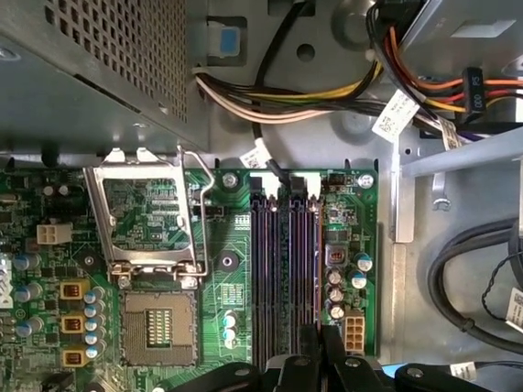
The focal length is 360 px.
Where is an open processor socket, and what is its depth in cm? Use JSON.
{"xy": [157, 327], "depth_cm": 19.6}
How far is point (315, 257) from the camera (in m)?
0.187
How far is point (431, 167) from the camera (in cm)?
15.1
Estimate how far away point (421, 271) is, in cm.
21.0
